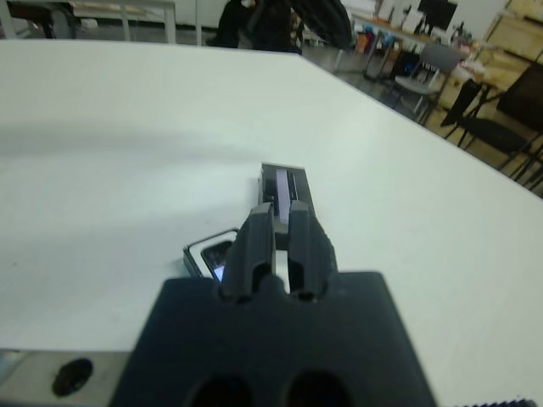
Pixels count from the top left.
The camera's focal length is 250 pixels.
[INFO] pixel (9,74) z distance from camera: 37.0 centimeters
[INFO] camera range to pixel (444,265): 27.4 centimeters
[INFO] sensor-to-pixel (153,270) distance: 20.0 centimeters
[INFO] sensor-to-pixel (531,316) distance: 24.8 centimeters
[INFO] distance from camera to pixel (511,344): 22.1 centimeters
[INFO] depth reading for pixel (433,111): 233.4 centimeters
